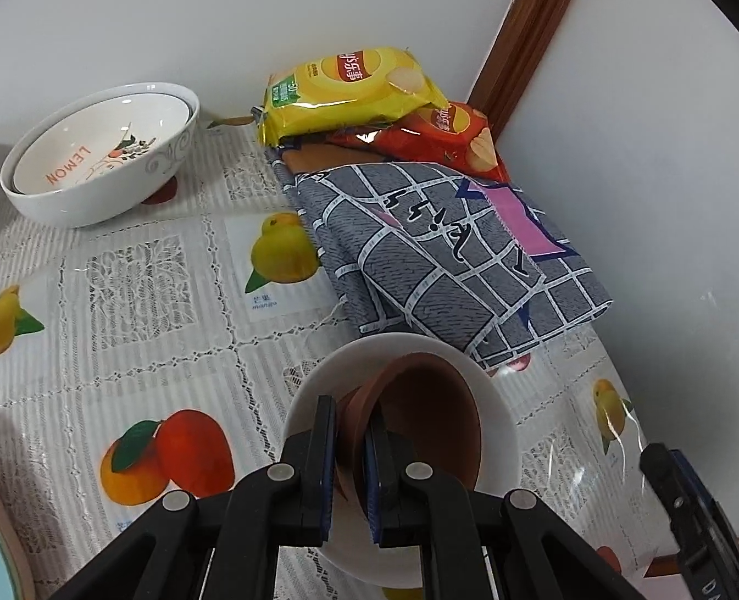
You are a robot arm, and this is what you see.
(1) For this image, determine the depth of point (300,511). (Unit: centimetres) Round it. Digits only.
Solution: 6
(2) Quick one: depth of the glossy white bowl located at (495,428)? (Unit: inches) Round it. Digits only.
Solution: 6
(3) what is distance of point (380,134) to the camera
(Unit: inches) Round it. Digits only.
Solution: 13
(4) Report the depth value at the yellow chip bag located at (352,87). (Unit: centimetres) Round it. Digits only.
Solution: 28
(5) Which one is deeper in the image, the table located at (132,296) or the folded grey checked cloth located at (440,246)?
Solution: folded grey checked cloth
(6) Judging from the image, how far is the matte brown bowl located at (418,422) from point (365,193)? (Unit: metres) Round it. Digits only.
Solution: 0.18
